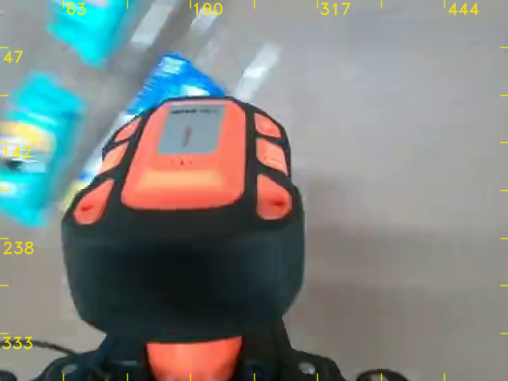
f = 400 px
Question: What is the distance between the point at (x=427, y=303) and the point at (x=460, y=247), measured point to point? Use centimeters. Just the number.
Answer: 6.2

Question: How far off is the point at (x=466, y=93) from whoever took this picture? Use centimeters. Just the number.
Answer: 37.4

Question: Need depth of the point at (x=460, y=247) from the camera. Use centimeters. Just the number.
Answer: 38.6

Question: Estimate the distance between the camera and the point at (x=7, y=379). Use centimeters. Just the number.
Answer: 9.2

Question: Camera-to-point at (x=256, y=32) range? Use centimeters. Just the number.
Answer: 39.9

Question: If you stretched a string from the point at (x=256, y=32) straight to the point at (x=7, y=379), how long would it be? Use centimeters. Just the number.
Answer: 37.5

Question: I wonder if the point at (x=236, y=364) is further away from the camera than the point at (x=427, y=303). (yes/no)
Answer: no

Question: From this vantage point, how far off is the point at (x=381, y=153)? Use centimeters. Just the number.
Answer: 39.0

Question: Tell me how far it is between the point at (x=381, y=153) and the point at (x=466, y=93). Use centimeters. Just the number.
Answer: 9.1

